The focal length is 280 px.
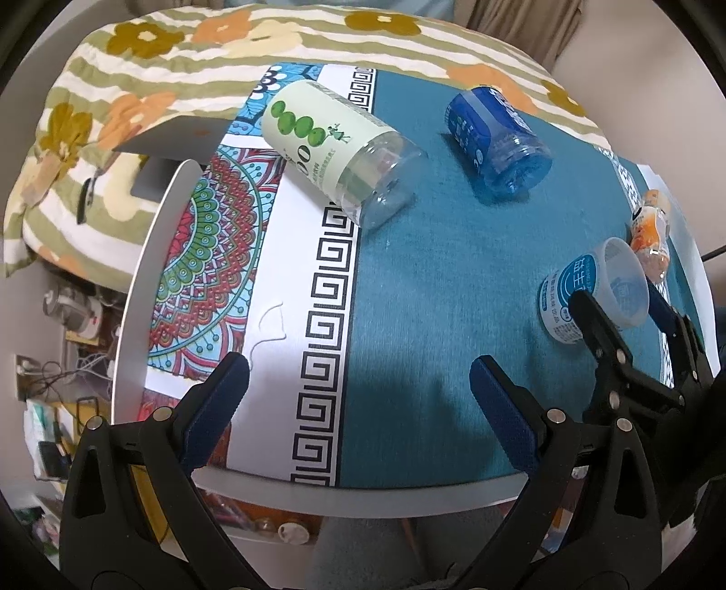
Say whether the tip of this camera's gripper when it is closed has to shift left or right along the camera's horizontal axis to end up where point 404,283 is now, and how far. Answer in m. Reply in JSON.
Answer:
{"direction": "right", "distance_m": 0.029}

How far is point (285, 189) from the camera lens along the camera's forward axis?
196 millimetres

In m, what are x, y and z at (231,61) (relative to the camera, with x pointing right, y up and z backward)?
(-0.364, 0.609, -0.543)

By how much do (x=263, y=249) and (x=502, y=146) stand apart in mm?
186

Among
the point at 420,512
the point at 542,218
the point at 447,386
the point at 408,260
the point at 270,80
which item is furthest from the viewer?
the point at 270,80

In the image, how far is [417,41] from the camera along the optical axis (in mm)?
636

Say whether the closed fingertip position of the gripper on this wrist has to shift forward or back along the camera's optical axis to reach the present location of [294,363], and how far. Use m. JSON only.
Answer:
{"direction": "forward", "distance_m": 0.026}

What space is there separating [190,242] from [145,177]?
42.2 centimetres

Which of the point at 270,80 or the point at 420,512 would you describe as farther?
the point at 270,80

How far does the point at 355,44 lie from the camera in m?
0.59

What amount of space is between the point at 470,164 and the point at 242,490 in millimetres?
302

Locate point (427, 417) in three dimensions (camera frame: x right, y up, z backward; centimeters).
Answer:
(4.1, -8.4, -15.2)

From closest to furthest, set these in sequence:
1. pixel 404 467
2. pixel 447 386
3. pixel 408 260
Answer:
pixel 404 467, pixel 447 386, pixel 408 260

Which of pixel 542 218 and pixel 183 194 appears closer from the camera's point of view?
pixel 183 194

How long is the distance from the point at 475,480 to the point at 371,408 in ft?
0.30

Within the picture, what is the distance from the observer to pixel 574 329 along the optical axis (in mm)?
151

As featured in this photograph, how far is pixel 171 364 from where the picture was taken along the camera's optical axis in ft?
0.46

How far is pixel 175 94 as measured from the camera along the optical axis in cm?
49.6

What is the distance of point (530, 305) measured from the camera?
185 mm

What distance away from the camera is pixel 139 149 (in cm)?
31.2

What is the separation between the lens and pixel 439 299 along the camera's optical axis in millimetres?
180

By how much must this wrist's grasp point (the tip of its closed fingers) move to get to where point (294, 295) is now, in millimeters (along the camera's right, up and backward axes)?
(-41, 25, -40)

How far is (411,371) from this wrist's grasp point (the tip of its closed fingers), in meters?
0.05

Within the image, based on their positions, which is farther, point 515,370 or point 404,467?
point 515,370

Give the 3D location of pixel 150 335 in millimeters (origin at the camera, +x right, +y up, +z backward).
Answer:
(-135, -36, -140)

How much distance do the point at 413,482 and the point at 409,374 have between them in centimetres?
7.1

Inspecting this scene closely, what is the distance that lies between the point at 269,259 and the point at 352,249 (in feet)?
0.18
